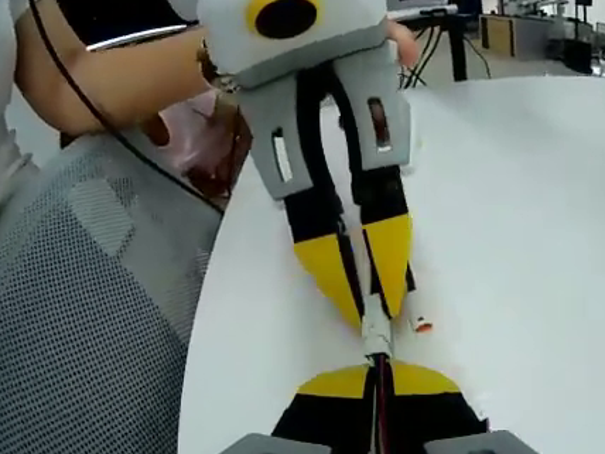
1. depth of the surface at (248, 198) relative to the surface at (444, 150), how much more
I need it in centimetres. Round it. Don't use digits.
five centimetres
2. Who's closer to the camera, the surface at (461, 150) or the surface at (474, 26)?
the surface at (461, 150)
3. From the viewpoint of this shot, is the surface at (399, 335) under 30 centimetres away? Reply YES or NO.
YES
